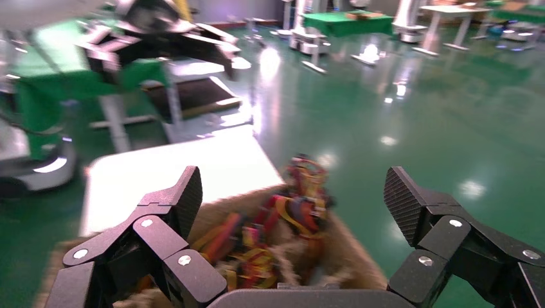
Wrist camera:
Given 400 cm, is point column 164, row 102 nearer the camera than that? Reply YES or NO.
YES

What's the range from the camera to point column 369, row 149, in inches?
The camera is 85.6 in from point column 369, row 149.

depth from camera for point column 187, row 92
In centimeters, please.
It's about 191.4 cm away.

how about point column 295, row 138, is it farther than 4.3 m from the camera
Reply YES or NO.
NO

